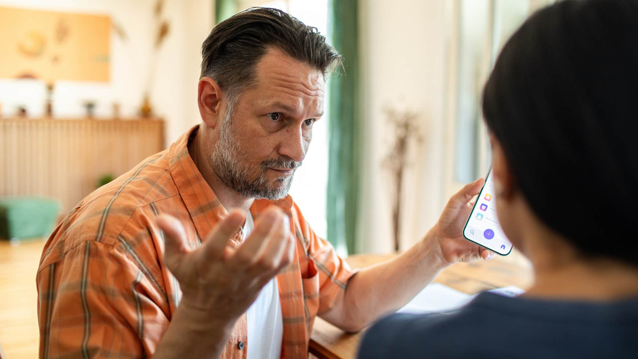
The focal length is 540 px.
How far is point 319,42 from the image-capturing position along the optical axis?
1.31 m

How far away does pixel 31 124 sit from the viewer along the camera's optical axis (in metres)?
5.95

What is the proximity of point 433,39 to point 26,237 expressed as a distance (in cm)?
419

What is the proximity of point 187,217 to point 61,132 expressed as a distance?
5720 mm

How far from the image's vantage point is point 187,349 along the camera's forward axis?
0.76 meters

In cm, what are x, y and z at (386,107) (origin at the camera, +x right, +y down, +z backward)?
(46, -49, -363)

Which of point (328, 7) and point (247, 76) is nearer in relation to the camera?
point (247, 76)

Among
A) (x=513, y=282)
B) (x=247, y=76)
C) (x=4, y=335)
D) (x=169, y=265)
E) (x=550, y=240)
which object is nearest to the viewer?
(x=550, y=240)

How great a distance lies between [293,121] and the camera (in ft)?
4.17

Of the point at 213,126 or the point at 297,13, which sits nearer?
the point at 213,126

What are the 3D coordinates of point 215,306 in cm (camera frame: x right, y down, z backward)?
(-14, 17, -72)

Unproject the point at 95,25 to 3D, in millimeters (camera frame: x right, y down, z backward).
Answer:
(-2692, -1858, -6480)

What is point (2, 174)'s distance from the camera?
5.88 meters

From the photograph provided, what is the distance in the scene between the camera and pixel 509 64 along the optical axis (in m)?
0.49

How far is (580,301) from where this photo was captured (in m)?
0.44

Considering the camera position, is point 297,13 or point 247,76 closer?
point 247,76

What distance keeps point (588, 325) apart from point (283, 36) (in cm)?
100

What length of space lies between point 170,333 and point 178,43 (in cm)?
659

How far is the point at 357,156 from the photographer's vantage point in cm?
392

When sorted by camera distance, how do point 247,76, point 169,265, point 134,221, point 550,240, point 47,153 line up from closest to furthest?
1. point 550,240
2. point 169,265
3. point 134,221
4. point 247,76
5. point 47,153

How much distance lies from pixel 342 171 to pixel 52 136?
3.84 metres

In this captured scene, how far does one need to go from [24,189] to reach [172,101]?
199cm

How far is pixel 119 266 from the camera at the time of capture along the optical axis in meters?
0.92
